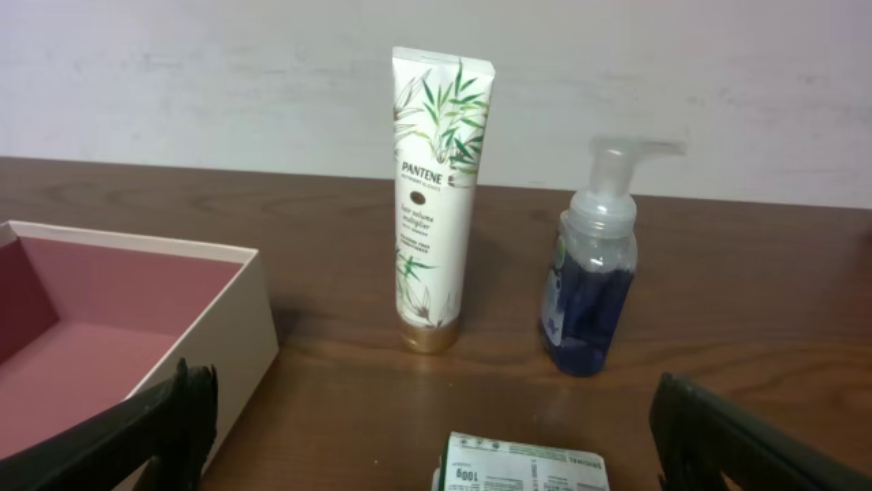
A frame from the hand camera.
Does the white cap at pixel (604, 205) fall outside a 46 millimeters band around the gripper's pointing axis? (Note: this means strictly more than that distance away.)
Return a boolean.
=> True
Estimate from the photo: is the green packet more than 200 millimeters from the gripper's fingertips in a straight line? Return a boolean.
=> False
Answer down or up: on screen, which way is the green packet from the bottle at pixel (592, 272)?
=> Down.
Is the gripper to the right of the bottle? Return a boolean.
=> False
Does moving the gripper forward 90 millimeters result in the fingertips passing the white cap at pixel (604, 205)? Return a boolean.
=> False
